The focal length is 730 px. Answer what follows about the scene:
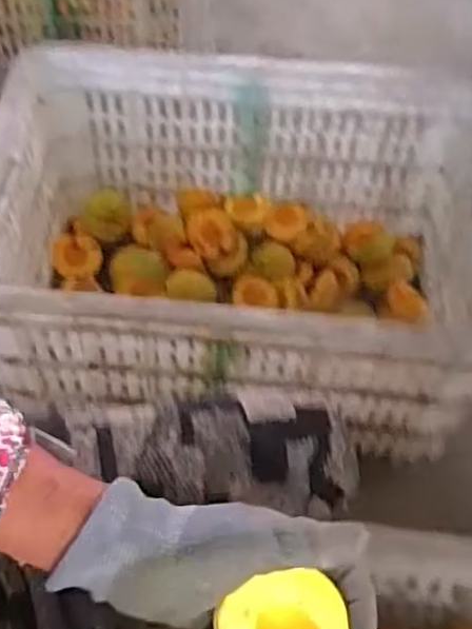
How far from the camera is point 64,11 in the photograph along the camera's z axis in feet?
3.784

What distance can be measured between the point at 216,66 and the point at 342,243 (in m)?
0.272

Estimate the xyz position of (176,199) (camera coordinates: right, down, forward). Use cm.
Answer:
(-8.0, -15.2, 98.5)

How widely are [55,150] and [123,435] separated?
564mm

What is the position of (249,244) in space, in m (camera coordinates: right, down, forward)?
(0.016, -0.089, 0.962)

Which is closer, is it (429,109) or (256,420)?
(256,420)

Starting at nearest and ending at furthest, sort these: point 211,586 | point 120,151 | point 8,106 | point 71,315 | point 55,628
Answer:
point 211,586 → point 55,628 → point 71,315 → point 8,106 → point 120,151

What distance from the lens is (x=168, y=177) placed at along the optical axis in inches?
38.23

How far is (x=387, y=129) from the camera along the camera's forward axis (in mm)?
870

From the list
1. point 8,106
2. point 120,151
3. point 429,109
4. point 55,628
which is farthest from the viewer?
point 120,151

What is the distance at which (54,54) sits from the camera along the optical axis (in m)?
0.813

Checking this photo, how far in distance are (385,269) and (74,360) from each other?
17.52 inches

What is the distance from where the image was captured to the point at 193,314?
64.1 cm

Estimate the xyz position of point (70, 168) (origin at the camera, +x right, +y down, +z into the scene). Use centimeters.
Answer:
(-21.5, -18.9, 95.4)

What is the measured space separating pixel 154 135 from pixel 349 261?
29.2 centimetres

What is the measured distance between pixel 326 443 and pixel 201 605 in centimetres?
17.9

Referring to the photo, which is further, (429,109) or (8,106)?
(429,109)

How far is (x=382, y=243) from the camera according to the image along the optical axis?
978 millimetres

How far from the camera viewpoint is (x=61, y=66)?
32.42 inches

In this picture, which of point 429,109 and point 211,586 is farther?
point 429,109

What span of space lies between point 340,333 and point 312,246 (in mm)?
335

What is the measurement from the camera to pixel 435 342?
0.637 m

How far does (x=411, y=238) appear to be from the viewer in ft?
3.204
